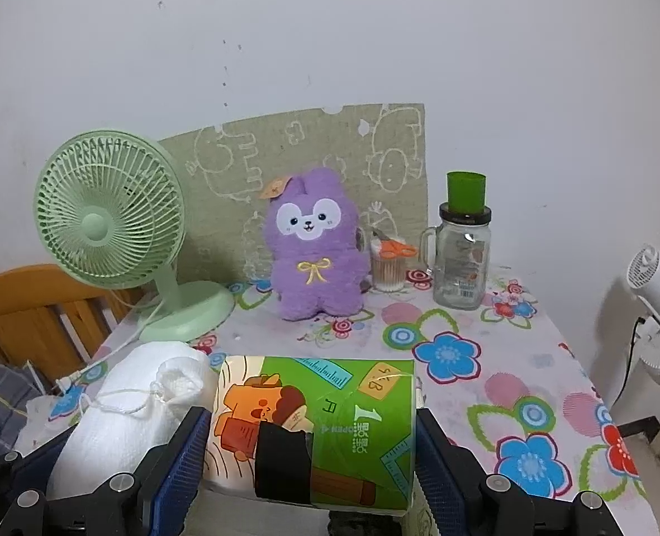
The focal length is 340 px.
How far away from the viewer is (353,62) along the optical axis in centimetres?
45.6

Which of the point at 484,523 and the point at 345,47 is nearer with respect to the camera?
the point at 484,523

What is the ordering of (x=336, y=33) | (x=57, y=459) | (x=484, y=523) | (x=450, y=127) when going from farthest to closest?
1. (x=450, y=127)
2. (x=336, y=33)
3. (x=57, y=459)
4. (x=484, y=523)

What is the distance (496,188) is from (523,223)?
0.282ft

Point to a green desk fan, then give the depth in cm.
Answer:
(112, 222), 33.7 cm

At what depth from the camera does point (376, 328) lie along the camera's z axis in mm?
446

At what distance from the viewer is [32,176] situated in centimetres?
51.7

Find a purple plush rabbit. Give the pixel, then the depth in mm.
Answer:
[316, 255], 459 mm

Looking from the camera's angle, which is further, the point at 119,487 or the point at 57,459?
the point at 57,459

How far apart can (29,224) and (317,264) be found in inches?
26.61

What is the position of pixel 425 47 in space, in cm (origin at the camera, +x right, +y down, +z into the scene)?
(14.8, -34.5, 43.6)

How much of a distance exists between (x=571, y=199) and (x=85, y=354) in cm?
115.1

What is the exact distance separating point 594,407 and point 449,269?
10.16 inches

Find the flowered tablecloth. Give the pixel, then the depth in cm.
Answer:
[480, 368], 35.7 cm

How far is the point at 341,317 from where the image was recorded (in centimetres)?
47.9

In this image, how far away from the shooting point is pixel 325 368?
0.372ft

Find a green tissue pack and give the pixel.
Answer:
(313, 429)

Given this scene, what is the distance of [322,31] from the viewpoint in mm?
434

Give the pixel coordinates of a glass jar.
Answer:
(462, 255)

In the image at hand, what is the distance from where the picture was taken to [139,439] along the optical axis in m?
0.092

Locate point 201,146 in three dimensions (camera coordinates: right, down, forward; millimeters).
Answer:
(-206, -208, 517)

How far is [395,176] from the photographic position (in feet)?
1.745
